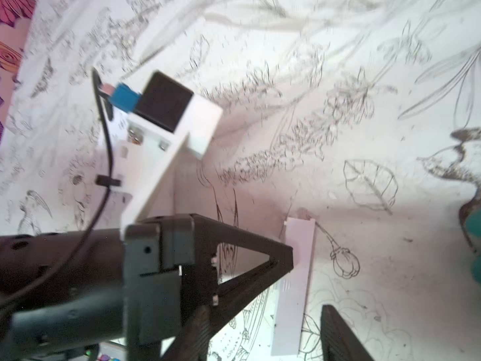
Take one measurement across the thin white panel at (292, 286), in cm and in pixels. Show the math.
Real size: about 2.5 cm
Edge pixels: (279, 285), (308, 289)
Apparent size = sqrt((308 - 279)^2 + (289 - 285)^2) = 29 px
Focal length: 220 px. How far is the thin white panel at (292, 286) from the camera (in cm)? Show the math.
Depth = focal length * real size / apparent size = 220 * 2.5 / 29 = 19.0 cm
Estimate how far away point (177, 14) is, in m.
0.31
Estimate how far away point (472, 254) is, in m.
0.14
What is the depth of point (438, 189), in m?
0.16
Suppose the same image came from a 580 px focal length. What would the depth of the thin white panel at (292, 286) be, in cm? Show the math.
Depth = focal length * real size / apparent size = 580 * 2.5 / 29 = 50.0 cm
